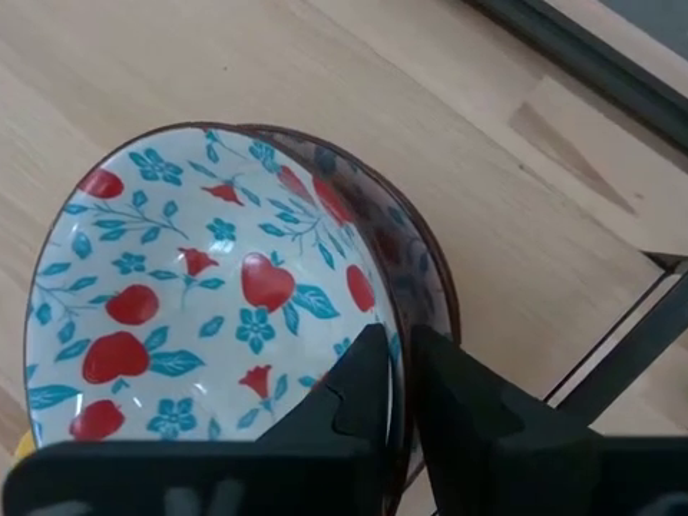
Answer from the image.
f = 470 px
estimated depth of the spot at pixel (241,297): 15.0cm
the top floral bowl at (354,294) depth: 13.8cm
the spot at pixel (50,389) compared to the spot at pixel (152,49), nearer: The spot at pixel (50,389)
the top floral bowl at (354,294) → the spot at pixel (584,220) length: 9.7cm
estimated depth of the spot at pixel (479,251): 18.3cm
